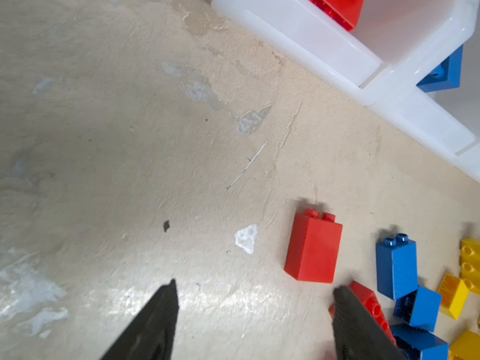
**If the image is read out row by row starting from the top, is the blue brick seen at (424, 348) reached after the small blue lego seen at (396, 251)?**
yes

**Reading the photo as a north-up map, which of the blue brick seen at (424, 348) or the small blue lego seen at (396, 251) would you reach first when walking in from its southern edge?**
the blue brick

